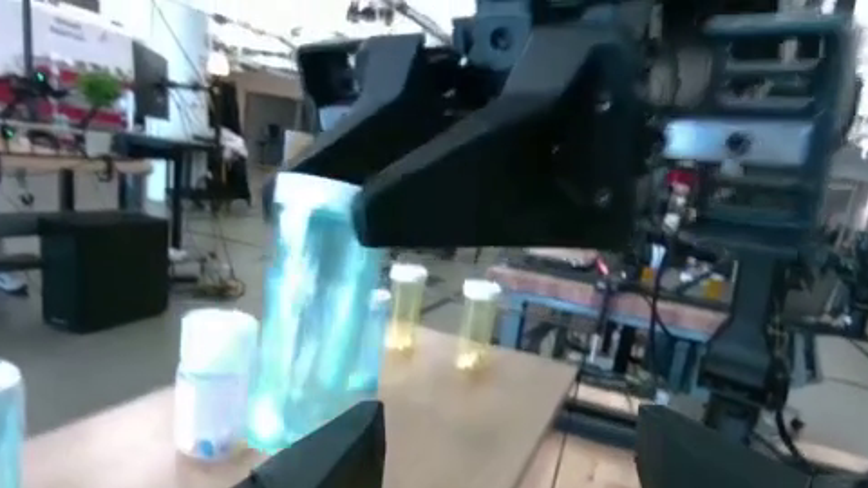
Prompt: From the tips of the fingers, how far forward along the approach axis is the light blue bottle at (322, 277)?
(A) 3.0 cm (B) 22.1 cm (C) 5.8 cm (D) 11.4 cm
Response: A

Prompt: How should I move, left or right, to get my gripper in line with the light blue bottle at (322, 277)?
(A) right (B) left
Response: B

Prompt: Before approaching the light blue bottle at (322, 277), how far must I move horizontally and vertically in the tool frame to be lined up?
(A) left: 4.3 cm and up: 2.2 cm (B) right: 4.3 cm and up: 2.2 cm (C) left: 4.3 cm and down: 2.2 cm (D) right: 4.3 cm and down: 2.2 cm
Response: A

